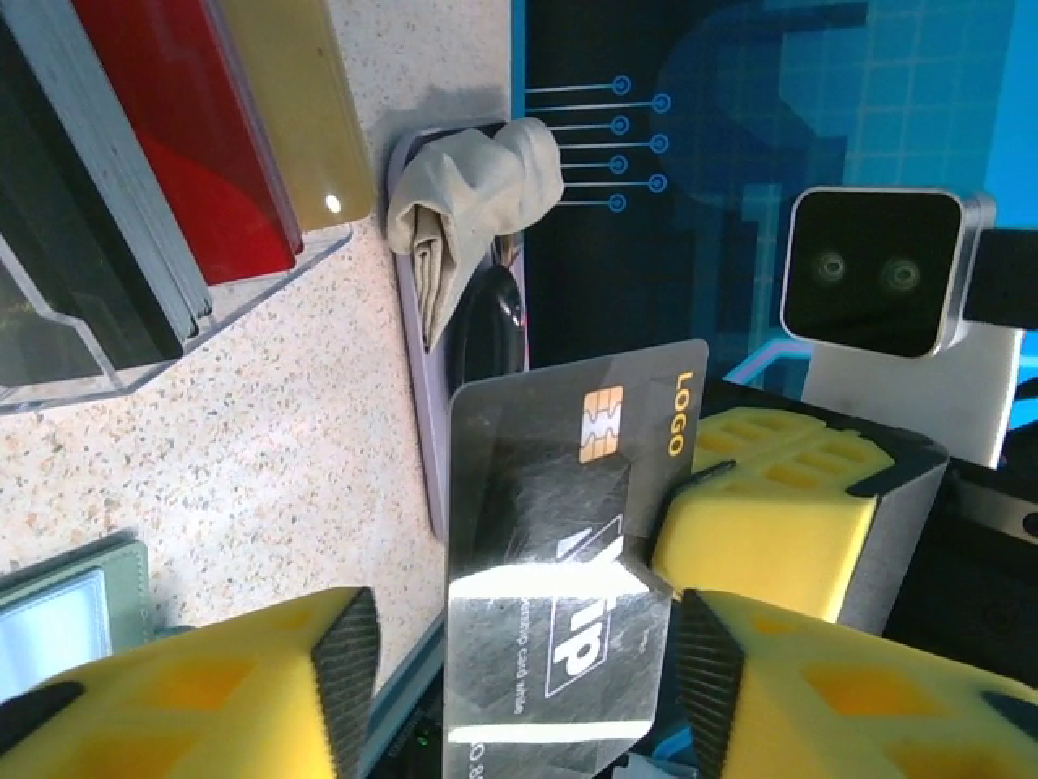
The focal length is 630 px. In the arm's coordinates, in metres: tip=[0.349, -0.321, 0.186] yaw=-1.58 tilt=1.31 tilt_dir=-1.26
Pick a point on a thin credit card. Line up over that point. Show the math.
Thin credit card: at (571, 455)
Going straight down, the gripper lands at: (501, 616)
Error right in the picture ~ 0.007 m
Error up in the picture ~ 0.023 m
Picture right, in the arm's axes = (cos(yaw), sin(yaw)) = (cos(-1.58), sin(-1.58)) = (-0.009, -1.000)
Picture up, in the arm's axes = (-sin(yaw), cos(yaw)) = (1.000, -0.009)
Move = error right * picture right + error up * picture up = 0.007 * (-0.009, -1.000) + 0.023 * (1.000, -0.009) = (0.023, -0.007) m
Target = tip + move = (0.349, -0.321) + (0.023, -0.007) = (0.372, -0.328) m
Distance to move = sqrt(0.023**2 + (-0.007)**2) = 0.024 m
Lined up before the move (within 0.02 m)? 0.024 >= 0.02, so no
